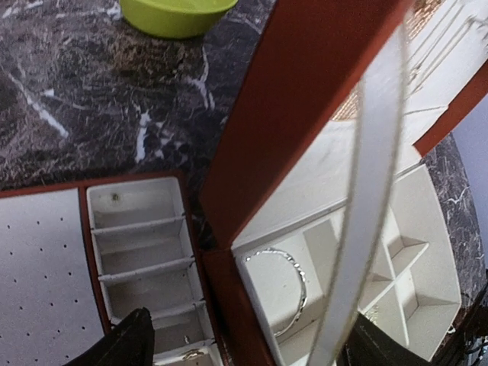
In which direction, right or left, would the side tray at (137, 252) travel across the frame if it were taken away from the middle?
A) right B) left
B) left
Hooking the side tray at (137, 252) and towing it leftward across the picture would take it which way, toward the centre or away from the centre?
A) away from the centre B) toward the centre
A) away from the centre
